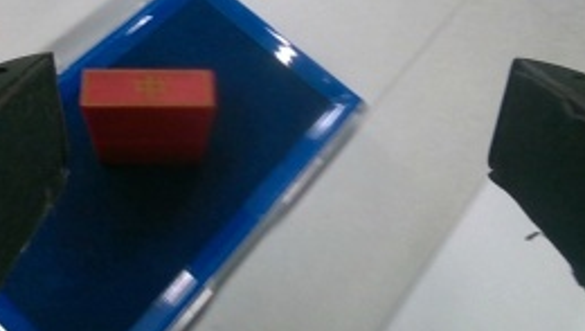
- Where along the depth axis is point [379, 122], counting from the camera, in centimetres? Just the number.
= 19.6
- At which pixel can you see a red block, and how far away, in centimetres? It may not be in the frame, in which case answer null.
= [149, 115], 12.0 cm
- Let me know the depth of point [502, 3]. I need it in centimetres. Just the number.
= 23.5
